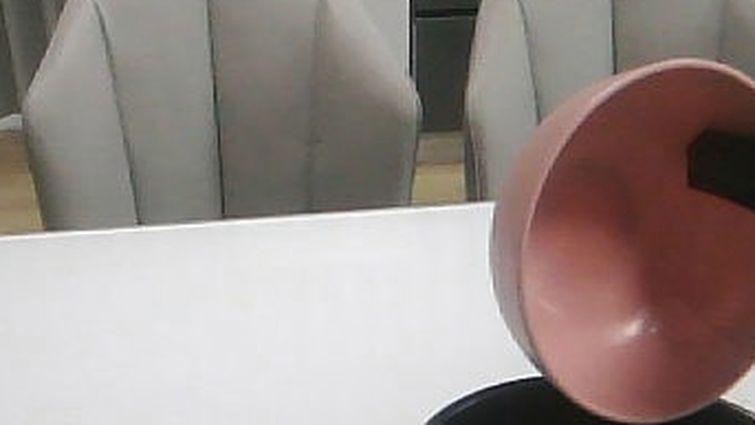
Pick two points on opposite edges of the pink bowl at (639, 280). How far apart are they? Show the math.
Actual span ≈ 12.5 cm
Opposite edges: (631, 72), (660, 419)
Apparent span = √((660 − 631)² + (419 − 72)²) = 348 px
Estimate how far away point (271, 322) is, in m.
0.775
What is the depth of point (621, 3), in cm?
144.7
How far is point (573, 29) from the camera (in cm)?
142.6
